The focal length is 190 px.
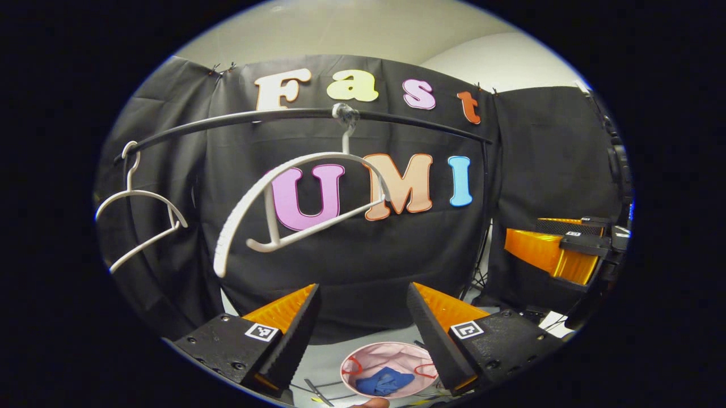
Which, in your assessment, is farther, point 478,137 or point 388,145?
point 388,145

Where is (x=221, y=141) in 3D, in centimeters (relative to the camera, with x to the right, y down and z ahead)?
(-59.2, -30.6, 53.8)

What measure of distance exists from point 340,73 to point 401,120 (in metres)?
0.673

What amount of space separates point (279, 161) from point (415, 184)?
0.559m

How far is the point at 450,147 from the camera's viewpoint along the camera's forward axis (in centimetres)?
77.8

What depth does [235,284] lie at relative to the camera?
0.594 metres

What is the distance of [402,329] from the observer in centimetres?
82.7

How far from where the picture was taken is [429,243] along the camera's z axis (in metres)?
0.777

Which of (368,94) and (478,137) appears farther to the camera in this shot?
(368,94)

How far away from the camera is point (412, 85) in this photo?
0.708 meters

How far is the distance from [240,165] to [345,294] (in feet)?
2.519

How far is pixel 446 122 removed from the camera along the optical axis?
0.770m

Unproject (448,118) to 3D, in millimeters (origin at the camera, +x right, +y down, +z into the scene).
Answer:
(449, -524, 773)

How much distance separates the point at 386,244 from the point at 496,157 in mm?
819

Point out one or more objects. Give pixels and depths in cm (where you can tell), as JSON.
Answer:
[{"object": "blue garment", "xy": [384, 381]}, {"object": "white hanger", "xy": [270, 198]}, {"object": "round pink hamper", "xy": [392, 358]}, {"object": "black rail", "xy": [226, 119], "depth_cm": 15.2}]

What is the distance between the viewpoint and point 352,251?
0.719 m

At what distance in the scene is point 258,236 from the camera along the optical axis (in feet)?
2.029
